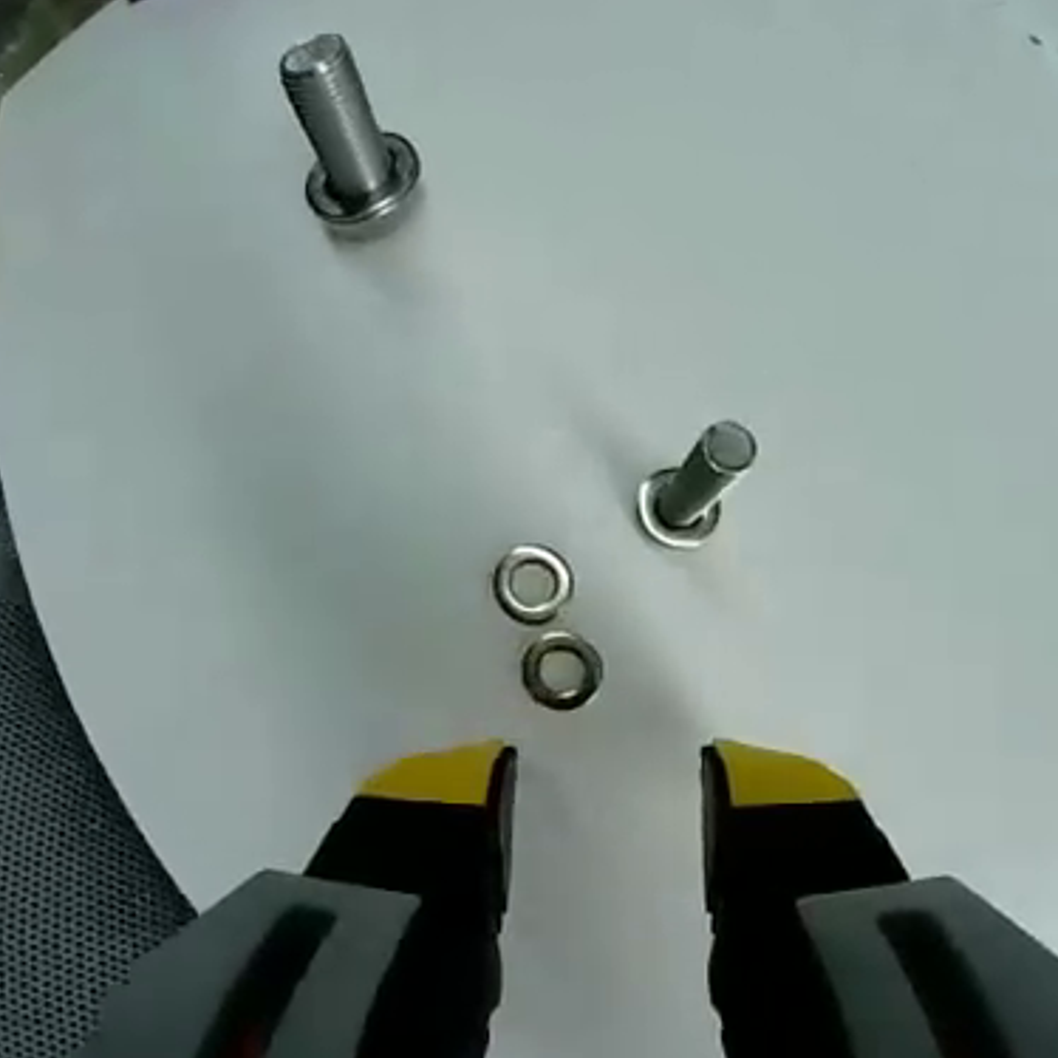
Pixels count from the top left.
If you scatter-plot the objects' pixel coordinates on matplotlib's default y-up axes without inverting them, which of the grey threaded steel stud at pixel 363,173 or the small silver metal washer at pixel 527,612 is plotted higher? The small silver metal washer
Would a leftward swipe starting at the small silver metal washer at pixel 527,612, as seen by the camera, head toward the grey threaded steel stud at pixel 363,173? Yes
Viewed in portrait after an anticlockwise quarter-turn, does the grey threaded steel stud at pixel 363,173 lie toward the top or bottom? Bottom
